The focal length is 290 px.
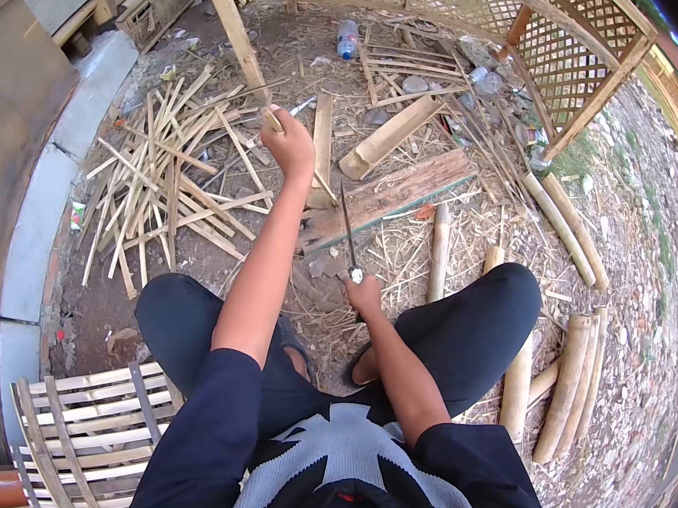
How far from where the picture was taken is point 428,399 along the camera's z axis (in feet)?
1.24

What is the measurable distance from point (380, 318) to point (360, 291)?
3.70 inches

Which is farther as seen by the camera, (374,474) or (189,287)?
(189,287)

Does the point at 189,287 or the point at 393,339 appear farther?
the point at 393,339

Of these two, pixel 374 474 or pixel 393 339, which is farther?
pixel 393 339

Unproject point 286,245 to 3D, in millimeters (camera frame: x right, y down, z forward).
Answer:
(-68, -11, 373)

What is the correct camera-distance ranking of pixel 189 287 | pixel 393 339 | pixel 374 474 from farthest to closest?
pixel 393 339, pixel 189 287, pixel 374 474

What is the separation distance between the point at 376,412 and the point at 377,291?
0.26 meters

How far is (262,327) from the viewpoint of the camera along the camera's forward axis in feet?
1.11

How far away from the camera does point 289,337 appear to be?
697mm

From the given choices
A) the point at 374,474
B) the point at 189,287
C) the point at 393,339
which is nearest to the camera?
the point at 374,474

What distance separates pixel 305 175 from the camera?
390 mm

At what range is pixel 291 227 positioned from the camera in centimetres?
37.9

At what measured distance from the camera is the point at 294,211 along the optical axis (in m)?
0.38

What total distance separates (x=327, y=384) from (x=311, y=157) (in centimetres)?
57.5

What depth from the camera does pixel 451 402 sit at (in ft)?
1.35

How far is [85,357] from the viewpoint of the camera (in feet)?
2.07

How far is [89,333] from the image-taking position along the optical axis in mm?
645

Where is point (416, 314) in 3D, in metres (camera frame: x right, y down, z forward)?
(0.167, 0.126, 0.589)

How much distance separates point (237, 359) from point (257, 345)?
0.04 meters

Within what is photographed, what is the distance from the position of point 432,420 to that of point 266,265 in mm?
321

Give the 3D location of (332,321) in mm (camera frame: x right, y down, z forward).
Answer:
(-16, 184, 770)

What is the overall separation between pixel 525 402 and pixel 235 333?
0.84 meters
